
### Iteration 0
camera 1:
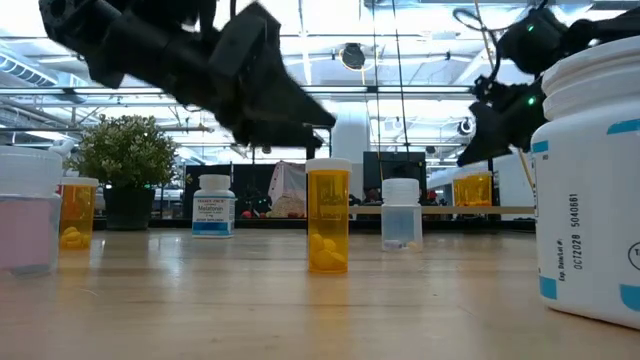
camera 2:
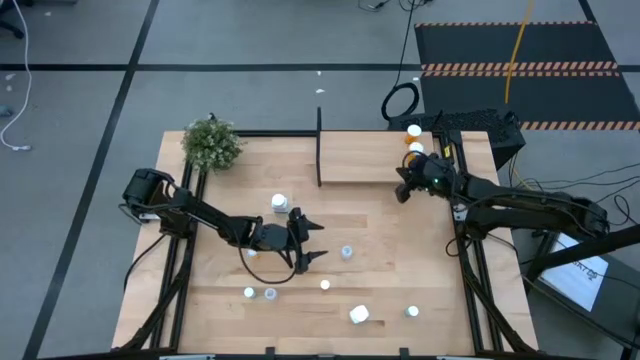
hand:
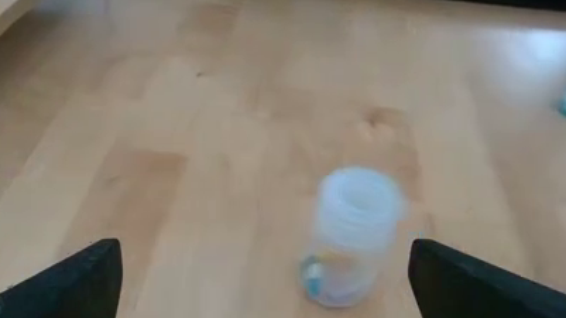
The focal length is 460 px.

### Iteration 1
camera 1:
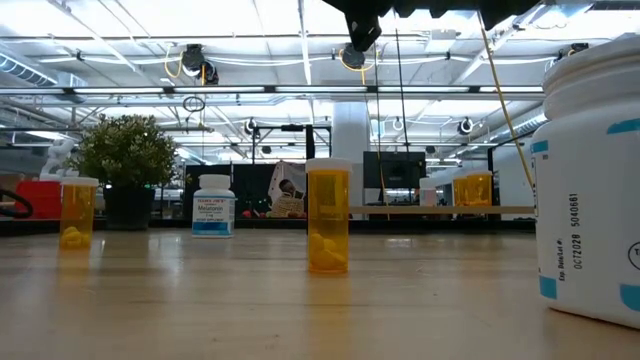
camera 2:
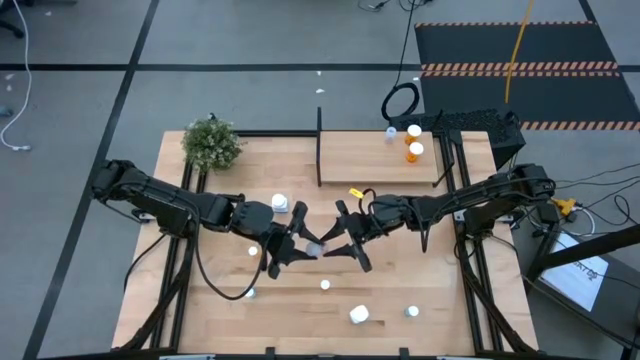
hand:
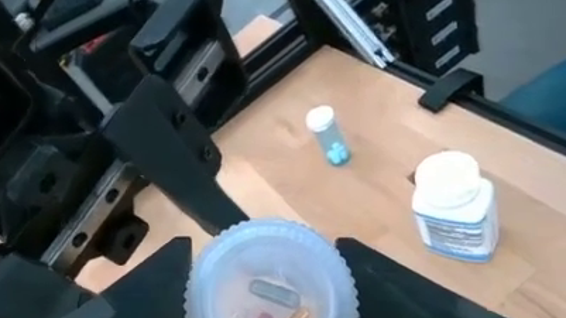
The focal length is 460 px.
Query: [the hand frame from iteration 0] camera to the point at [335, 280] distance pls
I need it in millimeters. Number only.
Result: 200
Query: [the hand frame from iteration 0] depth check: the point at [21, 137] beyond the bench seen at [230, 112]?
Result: no
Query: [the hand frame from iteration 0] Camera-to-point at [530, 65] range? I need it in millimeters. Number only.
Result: 406
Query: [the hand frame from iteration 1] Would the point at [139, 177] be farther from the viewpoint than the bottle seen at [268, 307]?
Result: yes
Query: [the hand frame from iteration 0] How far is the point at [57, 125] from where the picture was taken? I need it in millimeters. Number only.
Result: 283
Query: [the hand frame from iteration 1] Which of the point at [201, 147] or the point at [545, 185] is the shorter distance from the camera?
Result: point at [201, 147]
